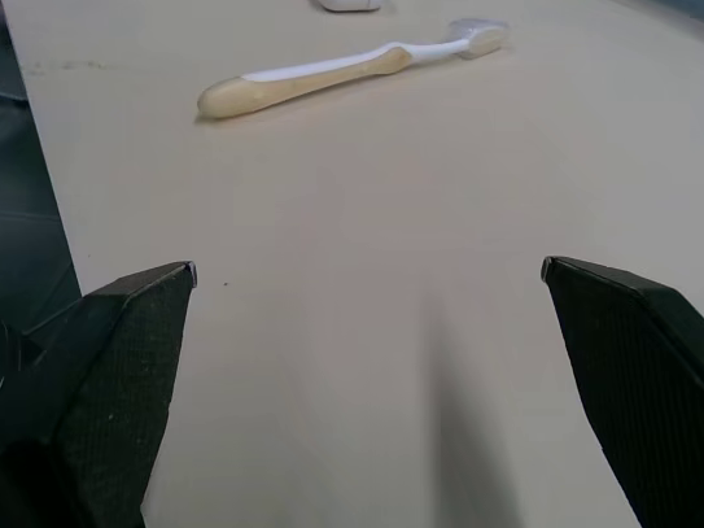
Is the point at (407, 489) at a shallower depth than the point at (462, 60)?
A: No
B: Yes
B
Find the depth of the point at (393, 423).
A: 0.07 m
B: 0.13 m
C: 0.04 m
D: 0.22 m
B
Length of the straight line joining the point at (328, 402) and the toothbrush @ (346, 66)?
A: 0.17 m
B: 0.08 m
A
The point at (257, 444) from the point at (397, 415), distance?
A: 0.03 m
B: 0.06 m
A
